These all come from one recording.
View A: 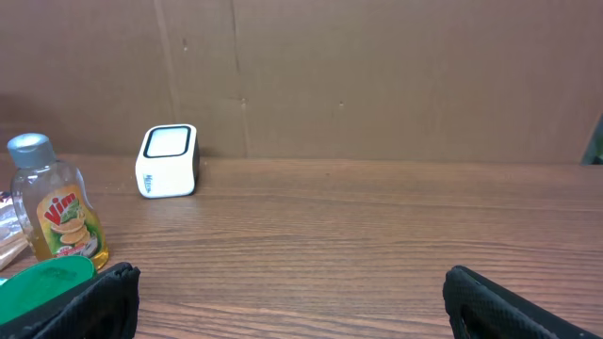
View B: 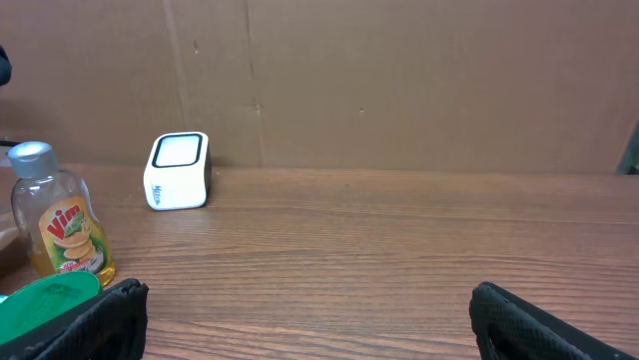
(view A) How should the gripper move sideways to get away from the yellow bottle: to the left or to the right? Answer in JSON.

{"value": "right"}

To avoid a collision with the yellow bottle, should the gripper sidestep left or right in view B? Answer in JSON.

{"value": "right"}

